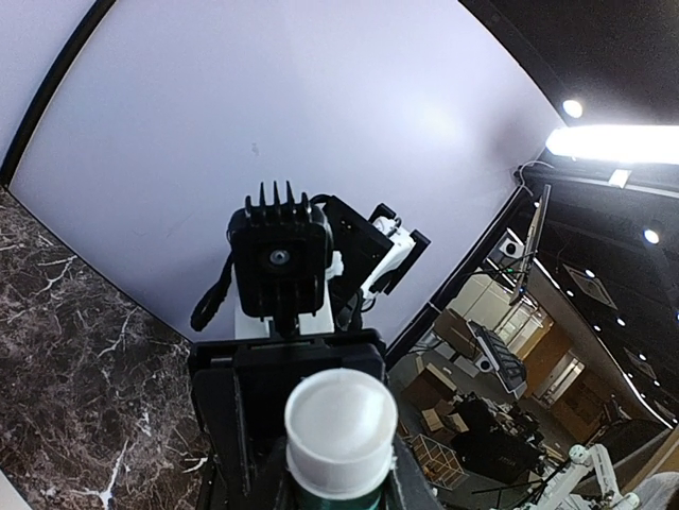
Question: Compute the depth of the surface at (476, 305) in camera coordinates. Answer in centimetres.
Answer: It's 492.6 centimetres away.

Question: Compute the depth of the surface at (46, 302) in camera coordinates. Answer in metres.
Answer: It's 0.469 metres away.

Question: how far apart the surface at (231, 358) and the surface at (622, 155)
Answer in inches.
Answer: ~23.5 inches

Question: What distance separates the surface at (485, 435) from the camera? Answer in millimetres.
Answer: Depth: 2869 millimetres.

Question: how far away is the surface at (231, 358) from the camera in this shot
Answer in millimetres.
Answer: It's 176 millimetres away.

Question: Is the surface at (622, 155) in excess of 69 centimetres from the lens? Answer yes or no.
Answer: No.

